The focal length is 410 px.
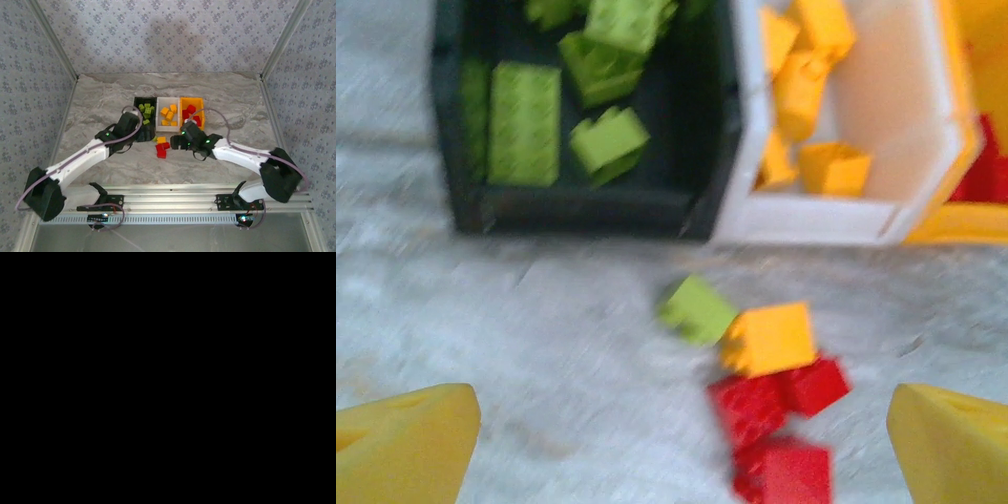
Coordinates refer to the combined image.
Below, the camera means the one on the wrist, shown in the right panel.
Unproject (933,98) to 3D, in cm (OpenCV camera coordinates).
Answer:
(13.5, -8.1, 21.4)

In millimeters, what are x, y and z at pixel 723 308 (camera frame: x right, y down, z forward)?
(23, 28, 205)

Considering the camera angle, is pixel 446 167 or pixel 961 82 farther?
pixel 961 82

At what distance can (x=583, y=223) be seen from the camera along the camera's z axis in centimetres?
19.0

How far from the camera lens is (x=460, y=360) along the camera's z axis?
0.195 metres

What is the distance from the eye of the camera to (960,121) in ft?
0.690

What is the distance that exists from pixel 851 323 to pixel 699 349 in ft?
0.340

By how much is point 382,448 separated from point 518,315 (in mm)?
145

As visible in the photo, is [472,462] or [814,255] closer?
[472,462]

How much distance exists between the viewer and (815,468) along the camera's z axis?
0.666 feet

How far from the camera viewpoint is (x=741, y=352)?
209mm

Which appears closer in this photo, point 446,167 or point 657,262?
point 446,167

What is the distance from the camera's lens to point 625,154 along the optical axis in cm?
20.4

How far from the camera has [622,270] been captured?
22.6 cm

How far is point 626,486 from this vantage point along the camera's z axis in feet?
0.676

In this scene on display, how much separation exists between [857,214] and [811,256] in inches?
1.79

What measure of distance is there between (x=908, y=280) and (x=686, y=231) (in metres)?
0.175
